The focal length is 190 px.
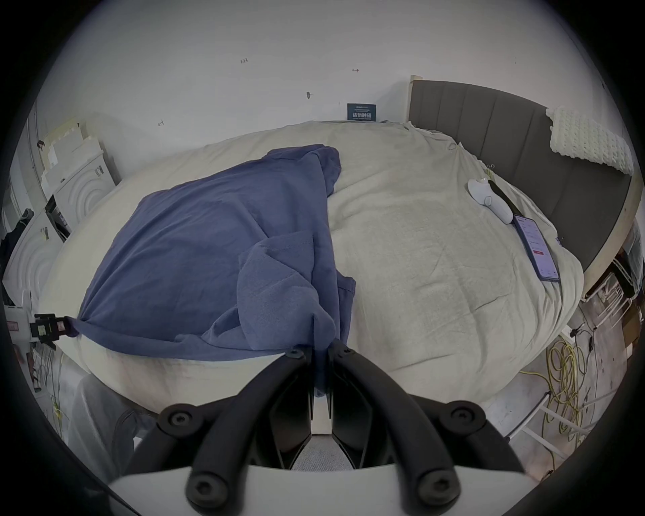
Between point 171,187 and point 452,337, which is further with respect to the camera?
point 171,187

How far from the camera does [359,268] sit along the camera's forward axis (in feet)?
0.763

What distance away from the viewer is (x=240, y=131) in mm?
917

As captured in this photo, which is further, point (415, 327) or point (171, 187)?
point (171, 187)

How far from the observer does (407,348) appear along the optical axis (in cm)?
16.8

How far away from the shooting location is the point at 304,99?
83.2cm

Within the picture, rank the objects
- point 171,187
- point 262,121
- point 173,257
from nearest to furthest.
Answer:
point 173,257, point 171,187, point 262,121

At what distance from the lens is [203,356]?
15.9 cm

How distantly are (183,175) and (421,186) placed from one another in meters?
0.712

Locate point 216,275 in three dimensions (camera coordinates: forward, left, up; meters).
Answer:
(0.227, 0.140, -0.022)

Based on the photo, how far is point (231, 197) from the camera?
325mm

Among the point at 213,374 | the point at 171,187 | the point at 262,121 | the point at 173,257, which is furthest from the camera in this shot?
the point at 262,121

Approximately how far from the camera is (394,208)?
304 millimetres

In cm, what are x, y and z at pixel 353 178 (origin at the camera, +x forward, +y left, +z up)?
(36.6, -6.2, 16.3)

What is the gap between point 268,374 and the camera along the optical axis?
0.069m

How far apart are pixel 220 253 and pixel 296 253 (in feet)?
0.428

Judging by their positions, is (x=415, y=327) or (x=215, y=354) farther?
(x=415, y=327)

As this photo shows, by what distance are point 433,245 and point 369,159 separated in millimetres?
299

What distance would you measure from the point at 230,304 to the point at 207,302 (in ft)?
0.114

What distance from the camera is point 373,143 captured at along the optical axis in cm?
52.8

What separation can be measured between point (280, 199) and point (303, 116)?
935mm

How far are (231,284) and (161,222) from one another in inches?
10.94

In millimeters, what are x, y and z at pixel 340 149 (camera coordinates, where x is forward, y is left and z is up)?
(495, -51, 317)
